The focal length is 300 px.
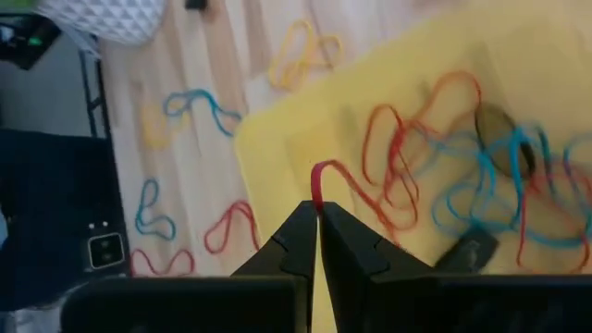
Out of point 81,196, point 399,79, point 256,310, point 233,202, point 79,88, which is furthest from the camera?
point 79,88

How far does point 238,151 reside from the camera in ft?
0.815

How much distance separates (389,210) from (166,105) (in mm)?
318

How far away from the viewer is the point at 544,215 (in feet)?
0.646

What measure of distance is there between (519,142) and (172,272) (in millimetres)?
399

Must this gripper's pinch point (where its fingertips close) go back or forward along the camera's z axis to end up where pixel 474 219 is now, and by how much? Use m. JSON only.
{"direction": "forward", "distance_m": 0.109}

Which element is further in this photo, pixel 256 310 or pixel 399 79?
pixel 399 79

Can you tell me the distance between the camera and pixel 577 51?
190mm

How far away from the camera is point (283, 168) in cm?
30.6

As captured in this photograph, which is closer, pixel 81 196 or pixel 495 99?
pixel 495 99

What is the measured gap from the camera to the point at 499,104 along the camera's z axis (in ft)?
0.693

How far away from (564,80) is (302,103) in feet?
0.644

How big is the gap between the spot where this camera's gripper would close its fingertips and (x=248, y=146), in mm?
163

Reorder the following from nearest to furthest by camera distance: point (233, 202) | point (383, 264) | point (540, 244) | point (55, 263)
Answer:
1. point (383, 264)
2. point (540, 244)
3. point (233, 202)
4. point (55, 263)

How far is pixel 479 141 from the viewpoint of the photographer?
0.712 ft

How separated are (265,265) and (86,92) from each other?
598mm

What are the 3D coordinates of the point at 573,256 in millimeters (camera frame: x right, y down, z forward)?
(178, 58, 189)

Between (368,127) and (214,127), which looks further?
(214,127)

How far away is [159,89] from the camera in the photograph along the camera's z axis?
413 millimetres

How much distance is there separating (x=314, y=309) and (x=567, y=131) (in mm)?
242

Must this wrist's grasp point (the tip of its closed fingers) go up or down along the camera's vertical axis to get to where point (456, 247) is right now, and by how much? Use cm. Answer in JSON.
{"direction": "down", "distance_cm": 4.0}

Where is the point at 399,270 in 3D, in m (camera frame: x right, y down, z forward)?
(0.021, 0.021, 0.060)

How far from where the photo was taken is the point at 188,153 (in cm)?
38.1

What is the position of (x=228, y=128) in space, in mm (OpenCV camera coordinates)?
(-77, -44, 347)

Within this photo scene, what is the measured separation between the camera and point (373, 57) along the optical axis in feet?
0.852

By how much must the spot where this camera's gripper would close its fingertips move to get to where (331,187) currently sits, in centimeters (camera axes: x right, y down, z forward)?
(2.4, 0.1, 16.9)

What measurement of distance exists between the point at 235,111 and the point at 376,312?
1.016 feet
